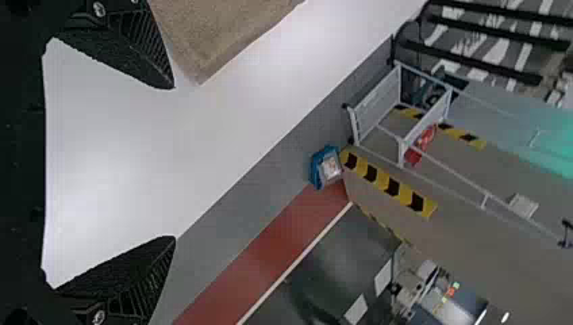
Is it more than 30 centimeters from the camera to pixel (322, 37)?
Yes.
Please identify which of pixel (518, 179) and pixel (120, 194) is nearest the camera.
Pixel (120, 194).
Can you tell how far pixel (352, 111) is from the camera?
203 centimeters.
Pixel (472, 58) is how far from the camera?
187 centimeters.
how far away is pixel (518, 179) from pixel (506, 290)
72 centimeters.
